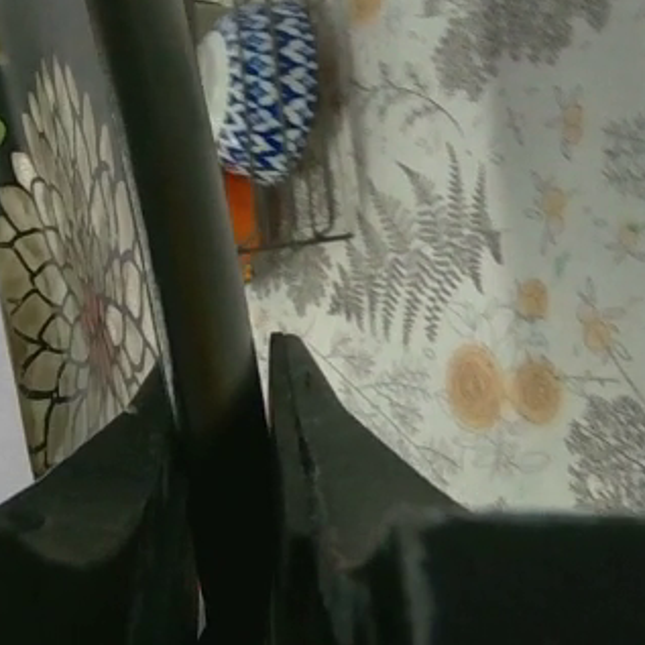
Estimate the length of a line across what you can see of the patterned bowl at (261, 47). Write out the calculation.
Physical span ≈ 10.6 cm
Edge pixels: (257, 5), (257, 182)
Apparent span = 182 - 5 = 177 px
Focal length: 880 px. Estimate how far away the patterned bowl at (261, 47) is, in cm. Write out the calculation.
Depth = focal length × physical span / apparent span = 880 × 10.6 / 177 = 52.7 cm
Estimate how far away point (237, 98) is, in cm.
51.0
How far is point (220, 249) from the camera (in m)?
0.10
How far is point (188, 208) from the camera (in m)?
0.10
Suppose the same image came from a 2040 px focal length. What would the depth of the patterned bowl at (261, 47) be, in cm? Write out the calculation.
Depth = focal length × physical span / apparent span = 2040 × 10.6 / 177 = 122.2 cm
